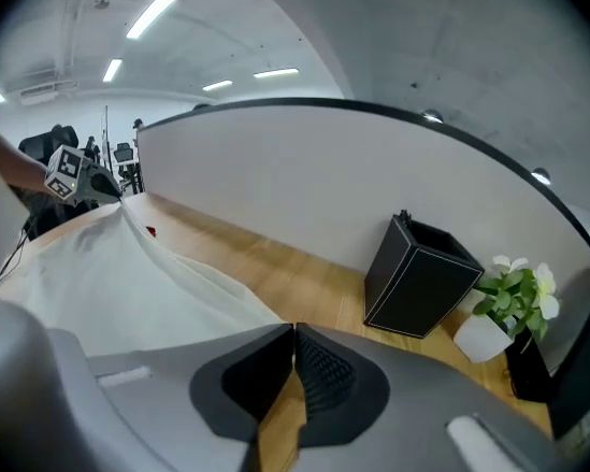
Is the distance from the camera to the spot at pixel 273,240 smaller than the distance from the camera to the spot at pixel 409,297?
no
Where in the image do you see a curved white partition, and how far from the camera (in mm)?
275,181, 265 mm
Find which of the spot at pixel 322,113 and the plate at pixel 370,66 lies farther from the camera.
not in view
